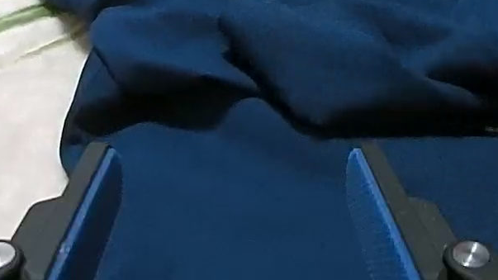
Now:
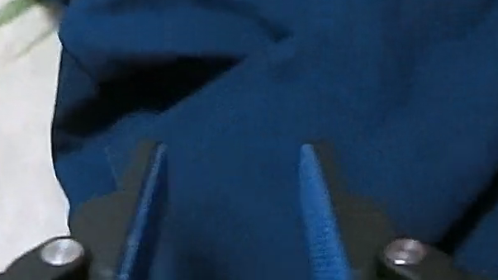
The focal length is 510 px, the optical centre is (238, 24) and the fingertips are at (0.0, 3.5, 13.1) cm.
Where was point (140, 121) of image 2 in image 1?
[150, 131]
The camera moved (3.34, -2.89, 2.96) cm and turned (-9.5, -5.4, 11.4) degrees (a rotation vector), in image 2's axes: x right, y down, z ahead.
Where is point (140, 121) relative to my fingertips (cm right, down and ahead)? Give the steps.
In image 1: (150, 131)
Lens distortion: small
With the camera's turn undone = (150, 131) rotated by (9.5, 5.4, -11.4) degrees = (214, 55)
Disparity in x = 214 - 140 = 74 px
Pixels from centre = 214 - 238 = -24 px
Depth = (focal length * move right - pixels from centre * move ahead) / disparity = (510 * 3.34 - (-24) * 2.96) / 74 = (1703.4 - (-71.04)) / 74 = 1774.44 / 74 = 24.0 cm
Right of the camera: about -4.7 cm
Down from the camera: about 4.7 cm
Offset = (right, down, depth) - fingertips = (-4.7, 4.7, 24.0) - (0.0, 3.5, 13.1) = (-4.7, 1.2, 10.9) cm
Would closing now pinch that exact spot? no
